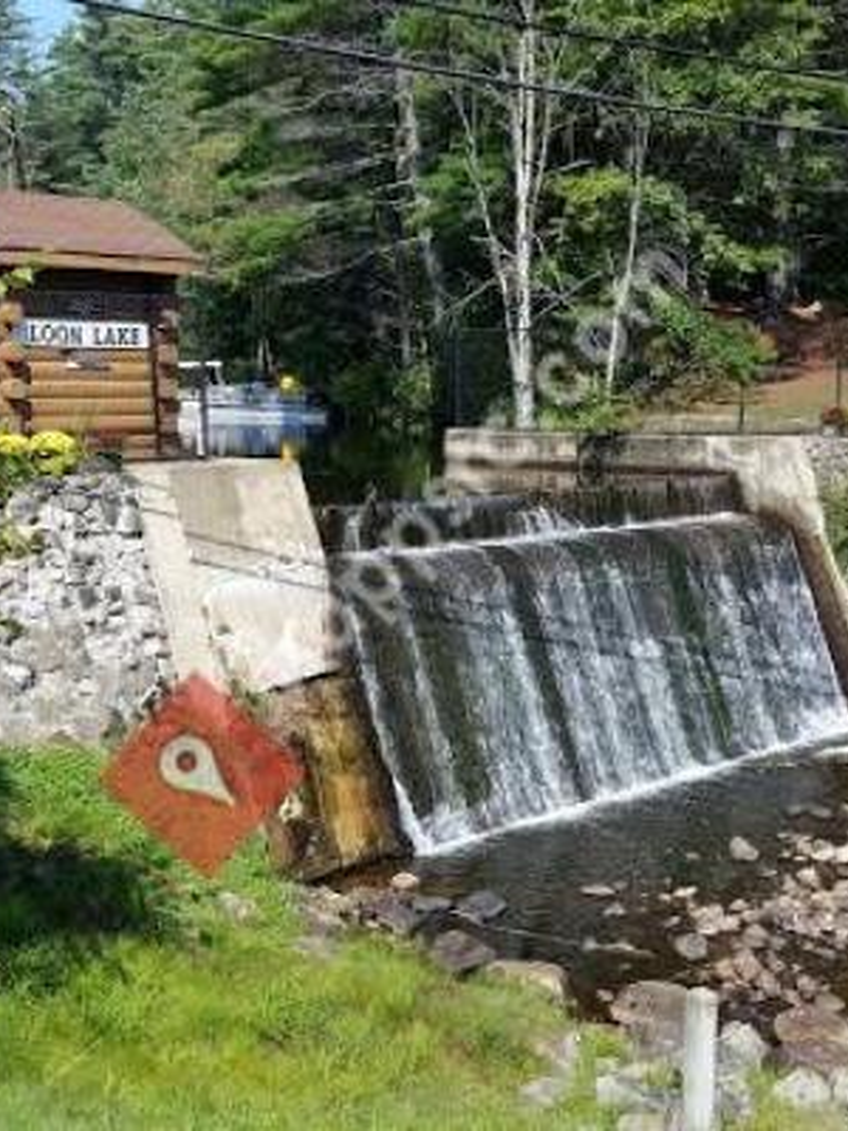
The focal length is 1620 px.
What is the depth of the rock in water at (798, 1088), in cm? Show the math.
Endpoints: (772, 1084), (833, 1093)
Actual size: about 38.9 cm
Size in the image = sqrt((833 - 772)^2 + (1093 - 1084)^2) = 62 px
Distance = focal length * actual size / size in the image = 1620 * 38.9 / 62 = 1016.4 cm
